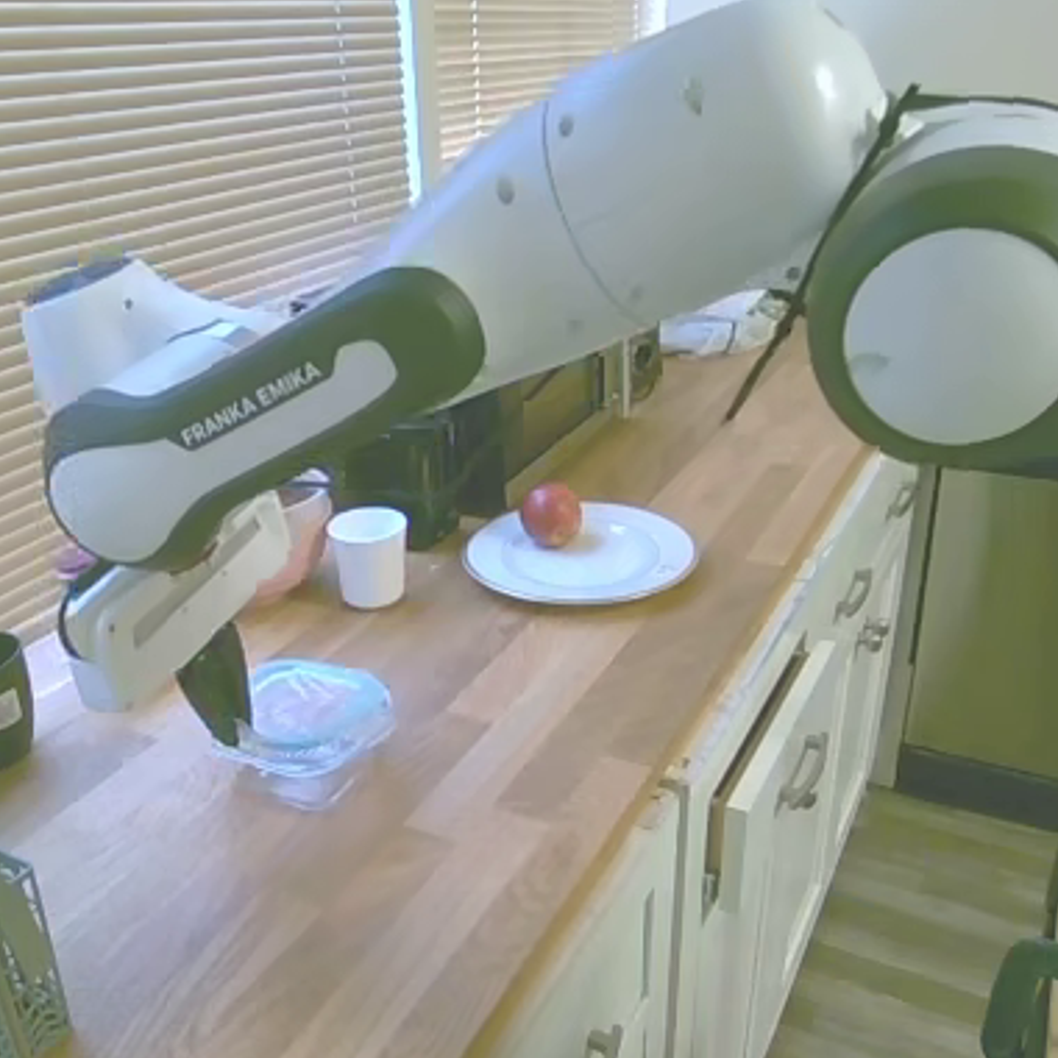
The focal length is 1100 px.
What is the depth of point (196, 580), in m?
0.736
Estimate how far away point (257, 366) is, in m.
0.485
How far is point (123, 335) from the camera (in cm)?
61.6
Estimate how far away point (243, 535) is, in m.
0.774
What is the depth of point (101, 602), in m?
0.668
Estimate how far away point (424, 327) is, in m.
0.454
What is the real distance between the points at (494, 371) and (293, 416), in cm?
9.1
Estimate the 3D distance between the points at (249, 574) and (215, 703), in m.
0.094
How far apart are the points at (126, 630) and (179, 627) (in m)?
0.048
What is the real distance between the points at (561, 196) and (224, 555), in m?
0.399
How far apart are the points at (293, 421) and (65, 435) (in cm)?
12.7
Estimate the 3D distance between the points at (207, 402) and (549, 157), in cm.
18.3
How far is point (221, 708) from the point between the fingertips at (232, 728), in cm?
3.7
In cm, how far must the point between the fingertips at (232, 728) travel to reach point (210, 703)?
4.2
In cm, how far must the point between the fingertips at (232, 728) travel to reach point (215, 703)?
4.5
